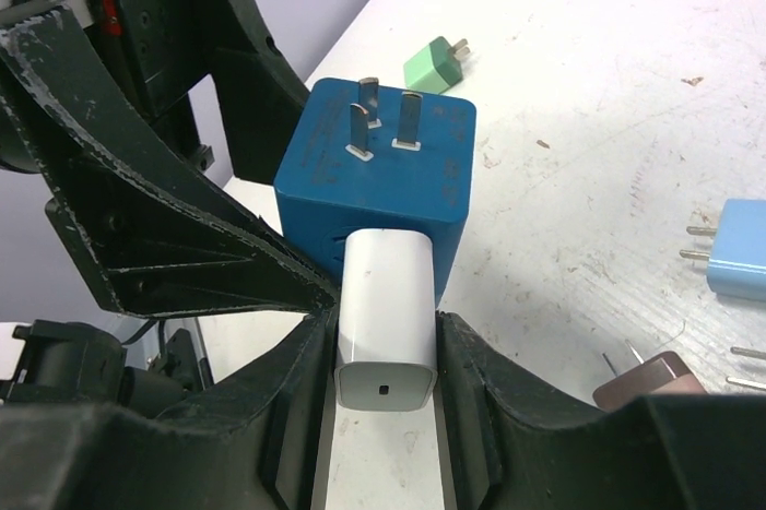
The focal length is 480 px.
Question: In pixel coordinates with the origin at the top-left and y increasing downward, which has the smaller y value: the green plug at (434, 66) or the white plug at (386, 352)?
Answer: the green plug

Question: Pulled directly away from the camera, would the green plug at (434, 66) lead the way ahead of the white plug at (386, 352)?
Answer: yes

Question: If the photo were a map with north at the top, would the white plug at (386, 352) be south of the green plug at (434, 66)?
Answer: yes

